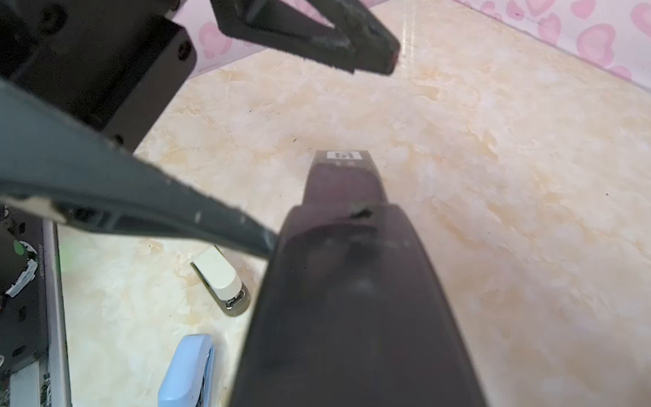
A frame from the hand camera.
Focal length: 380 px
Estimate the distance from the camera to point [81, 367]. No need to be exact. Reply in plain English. Point [81, 367] lies at roughly 353 mm from the camera.
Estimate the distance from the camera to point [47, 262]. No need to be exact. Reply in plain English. Point [47, 262] lies at roughly 422 mm from the camera.
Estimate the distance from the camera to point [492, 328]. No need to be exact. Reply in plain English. Point [492, 328] lies at roughly 329 mm from the camera.
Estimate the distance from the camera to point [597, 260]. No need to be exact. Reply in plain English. Point [597, 260] lies at roughly 351 mm from the camera.
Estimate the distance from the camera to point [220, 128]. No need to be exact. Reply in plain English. Point [220, 128] lies at roughly 526 mm from the camera.
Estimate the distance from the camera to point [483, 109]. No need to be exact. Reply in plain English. Point [483, 109] lies at roughly 491 mm from the camera.
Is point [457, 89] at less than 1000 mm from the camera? yes
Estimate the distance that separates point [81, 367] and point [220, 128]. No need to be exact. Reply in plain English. The real-world distance between point [81, 367] and point [220, 128] is approximately 291 mm.
